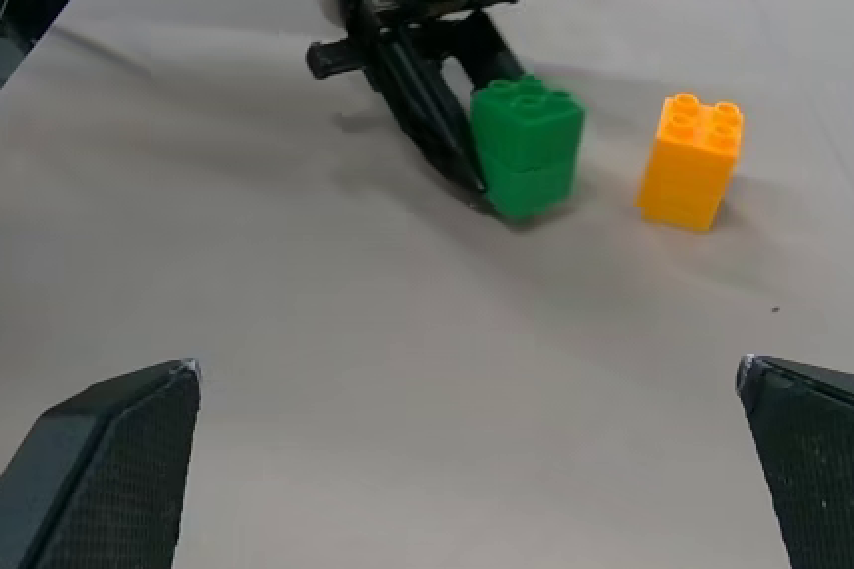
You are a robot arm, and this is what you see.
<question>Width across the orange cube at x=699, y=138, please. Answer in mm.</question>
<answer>approx. 30 millimetres</answer>
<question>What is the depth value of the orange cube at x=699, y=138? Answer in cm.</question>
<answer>approx. 30.0 centimetres</answer>
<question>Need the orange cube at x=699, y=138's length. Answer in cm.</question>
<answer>approx. 4.8 centimetres</answer>
